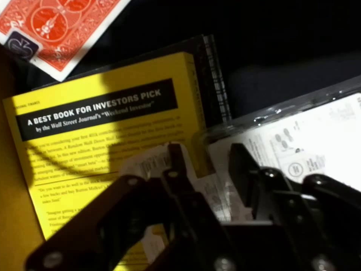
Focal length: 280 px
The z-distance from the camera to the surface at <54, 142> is 19.7 cm.
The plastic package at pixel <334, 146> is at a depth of 19.0 cm.
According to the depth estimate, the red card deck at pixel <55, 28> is 20.0 cm from the camera.
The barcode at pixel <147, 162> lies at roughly 18.4 cm from the camera.
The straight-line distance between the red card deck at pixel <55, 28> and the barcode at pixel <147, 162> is 12.2 cm.
